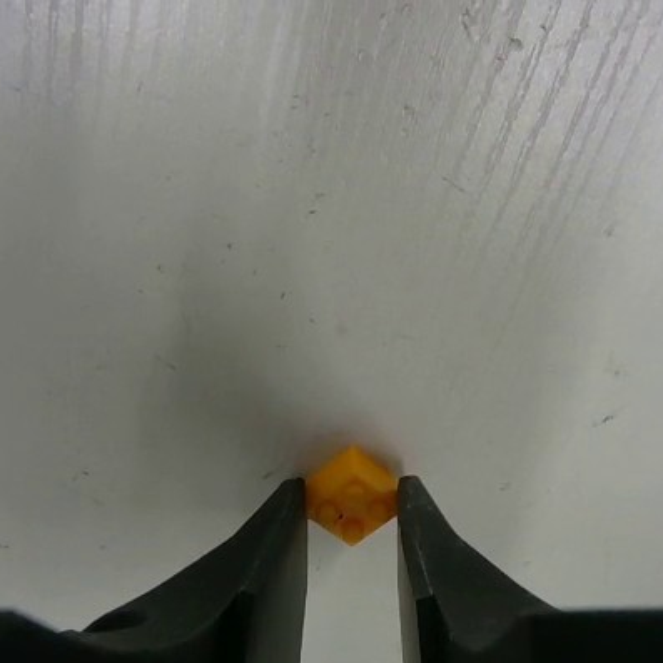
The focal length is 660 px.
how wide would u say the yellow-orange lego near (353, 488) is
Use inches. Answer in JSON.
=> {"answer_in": 0.7}
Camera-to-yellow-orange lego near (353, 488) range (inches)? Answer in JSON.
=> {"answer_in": 5.6}
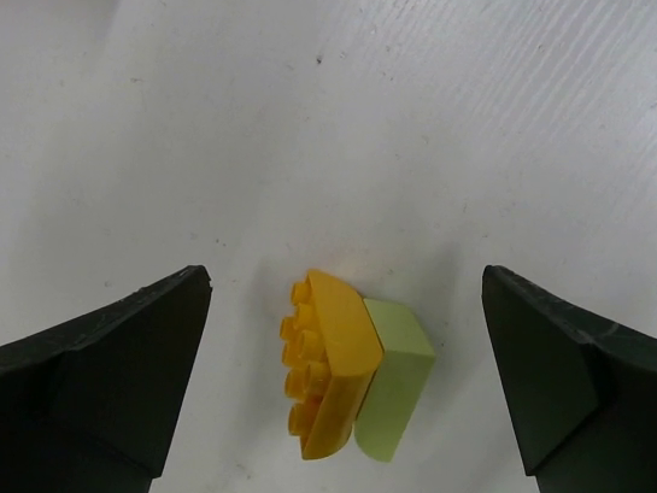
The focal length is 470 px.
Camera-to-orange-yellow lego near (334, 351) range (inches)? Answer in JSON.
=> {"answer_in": 5.4}
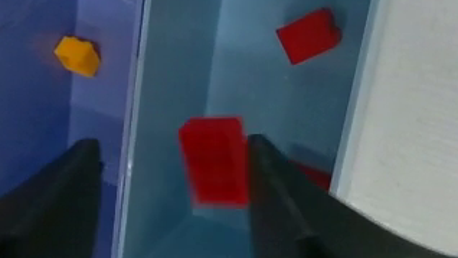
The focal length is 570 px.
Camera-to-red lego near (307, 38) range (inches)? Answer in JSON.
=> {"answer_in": 8.8}
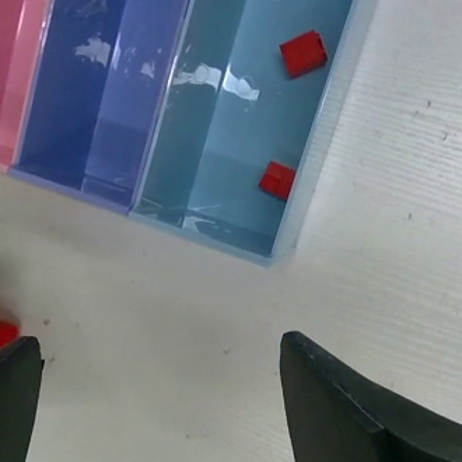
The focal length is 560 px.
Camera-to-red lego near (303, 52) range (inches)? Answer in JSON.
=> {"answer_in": 11.3}
